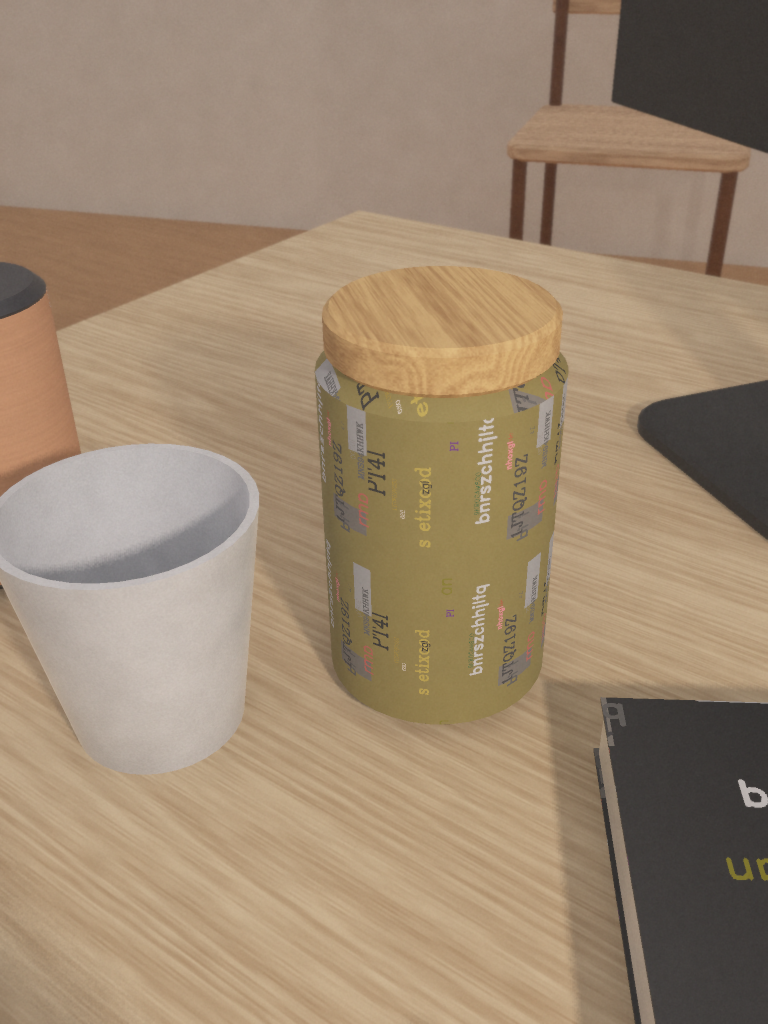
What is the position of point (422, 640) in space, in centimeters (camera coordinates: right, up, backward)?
(1.2, -4.1, -31.9)

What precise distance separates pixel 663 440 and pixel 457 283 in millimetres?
223

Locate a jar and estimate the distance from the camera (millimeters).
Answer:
(439, 486), 287 millimeters

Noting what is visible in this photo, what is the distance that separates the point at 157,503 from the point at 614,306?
0.430 m

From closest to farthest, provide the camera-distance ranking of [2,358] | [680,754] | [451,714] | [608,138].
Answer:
[680,754]
[451,714]
[2,358]
[608,138]

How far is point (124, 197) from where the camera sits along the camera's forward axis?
3.099 m

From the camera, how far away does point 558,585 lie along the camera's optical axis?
16.27 inches

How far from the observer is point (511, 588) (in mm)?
315

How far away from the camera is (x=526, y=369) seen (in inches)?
11.00

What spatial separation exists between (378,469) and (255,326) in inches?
15.55

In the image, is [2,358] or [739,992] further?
[2,358]

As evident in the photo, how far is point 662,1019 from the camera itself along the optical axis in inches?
9.09

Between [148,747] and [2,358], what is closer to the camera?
[148,747]

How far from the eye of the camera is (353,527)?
30.9 cm

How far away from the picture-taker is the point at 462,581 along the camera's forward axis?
0.306m

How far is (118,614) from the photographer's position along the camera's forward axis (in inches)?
11.00

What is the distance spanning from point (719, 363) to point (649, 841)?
392 millimetres

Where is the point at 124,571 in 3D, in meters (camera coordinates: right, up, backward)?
(-0.093, -0.021, -0.356)
